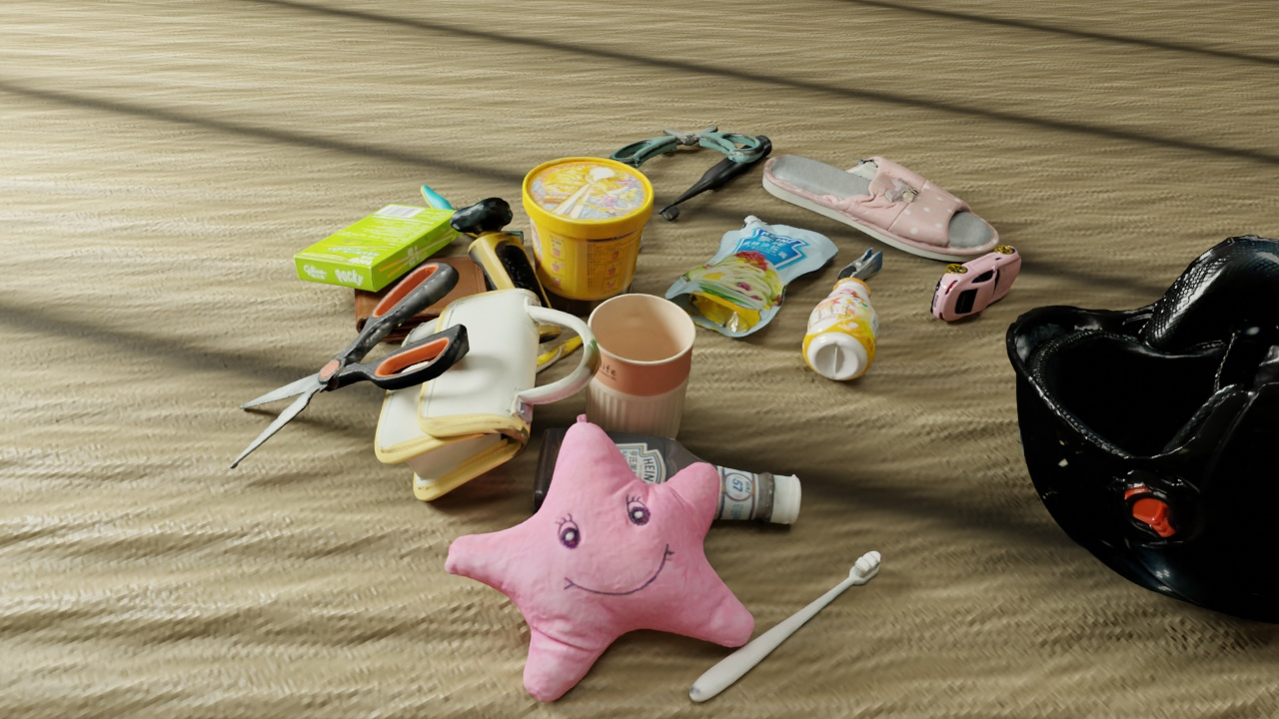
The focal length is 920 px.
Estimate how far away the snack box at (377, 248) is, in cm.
87.5
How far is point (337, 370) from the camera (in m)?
0.698
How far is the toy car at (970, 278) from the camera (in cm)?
90.1
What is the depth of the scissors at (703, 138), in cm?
107.4
